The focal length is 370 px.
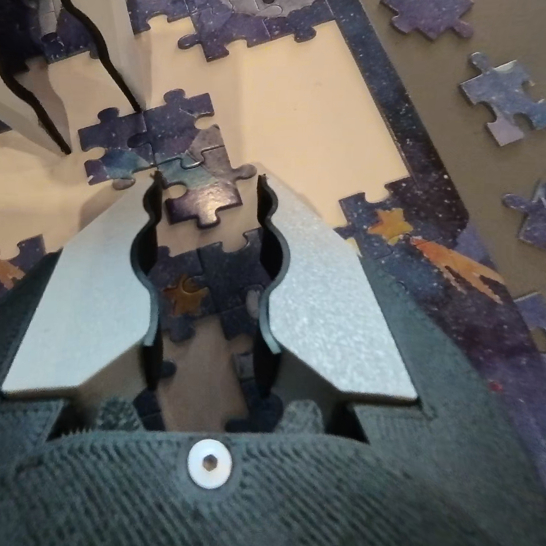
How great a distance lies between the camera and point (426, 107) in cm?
16.2

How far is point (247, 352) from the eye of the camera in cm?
15.0

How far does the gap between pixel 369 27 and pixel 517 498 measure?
17.4cm

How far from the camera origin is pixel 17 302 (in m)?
0.073

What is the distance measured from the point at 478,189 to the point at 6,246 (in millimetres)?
200

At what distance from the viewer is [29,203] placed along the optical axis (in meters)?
0.144

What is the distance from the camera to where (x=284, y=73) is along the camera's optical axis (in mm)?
159

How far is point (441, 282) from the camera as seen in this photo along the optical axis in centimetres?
15.8

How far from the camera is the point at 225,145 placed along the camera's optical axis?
0.505ft

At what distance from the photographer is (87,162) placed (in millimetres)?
147

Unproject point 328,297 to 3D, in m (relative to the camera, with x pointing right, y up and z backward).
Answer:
(0.011, -0.004, -0.086)

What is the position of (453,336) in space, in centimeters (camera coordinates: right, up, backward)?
(6.6, -2.1, -15.8)

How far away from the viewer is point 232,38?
6.11 inches

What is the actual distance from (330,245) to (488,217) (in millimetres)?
95

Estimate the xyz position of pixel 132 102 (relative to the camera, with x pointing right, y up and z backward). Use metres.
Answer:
(-0.062, 0.075, -0.145)

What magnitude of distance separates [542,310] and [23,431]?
0.173 m
